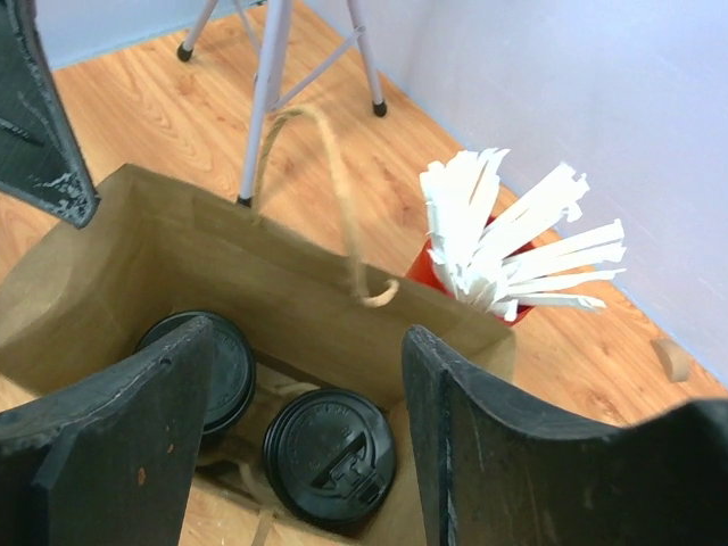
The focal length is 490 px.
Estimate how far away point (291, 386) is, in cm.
44.4
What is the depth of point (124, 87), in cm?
63.8
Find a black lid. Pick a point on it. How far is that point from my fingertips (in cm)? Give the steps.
Where the fingertips would meet: pixel (306, 329), depth: about 14.9 cm
Black lid: pixel (329, 440), depth: about 32.2 cm
Ahead = object depth - fingertip depth = 32.2 - 14.9 = 17.3 cm
Right of the fingertips: about 0.8 cm
Down from the fingertips: about 9.5 cm
Distance = sqrt(ahead^2 + right^2 + down^2) = sqrt(17.3^2 + 0.8^2 + 9.5^2) = 19.8 cm
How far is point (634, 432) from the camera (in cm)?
4.0
